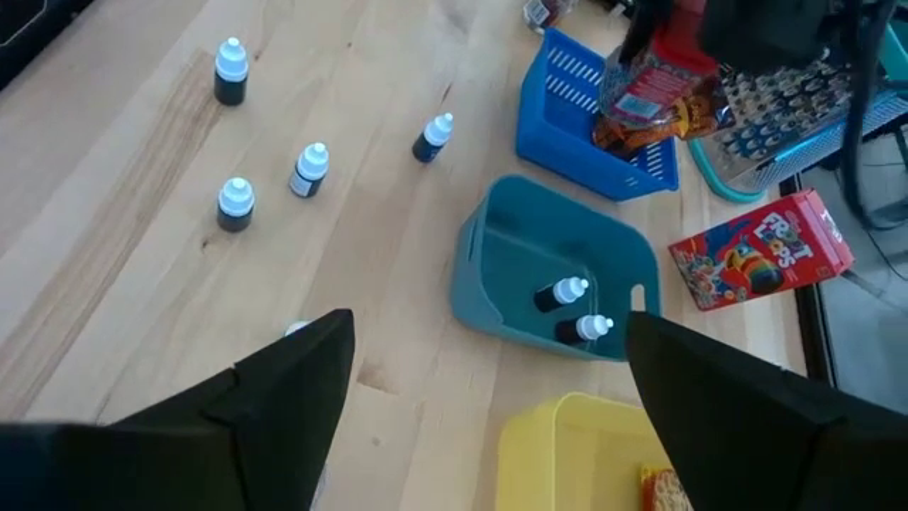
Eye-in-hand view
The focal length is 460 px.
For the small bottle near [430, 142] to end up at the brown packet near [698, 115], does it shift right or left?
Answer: right
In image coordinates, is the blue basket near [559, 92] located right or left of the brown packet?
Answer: left
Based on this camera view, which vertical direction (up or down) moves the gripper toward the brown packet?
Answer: up
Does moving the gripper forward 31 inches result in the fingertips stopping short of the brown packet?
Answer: no
